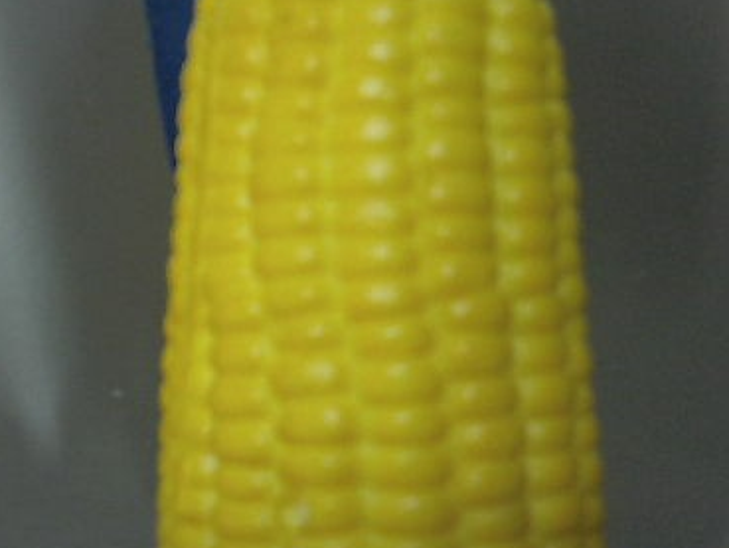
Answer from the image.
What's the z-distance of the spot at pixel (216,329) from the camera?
4 inches, roughly.
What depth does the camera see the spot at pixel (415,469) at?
The spot at pixel (415,469) sits about 4 inches away.
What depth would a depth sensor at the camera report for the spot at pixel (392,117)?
About 4 inches from the camera.
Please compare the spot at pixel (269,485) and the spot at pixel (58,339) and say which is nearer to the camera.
The closer one is the spot at pixel (269,485).
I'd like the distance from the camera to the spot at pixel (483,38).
It's roughly 4 inches from the lens.
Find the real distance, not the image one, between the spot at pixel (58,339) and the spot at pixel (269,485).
About 2 inches apart.
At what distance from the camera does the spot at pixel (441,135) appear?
Somewhere near 4 inches.
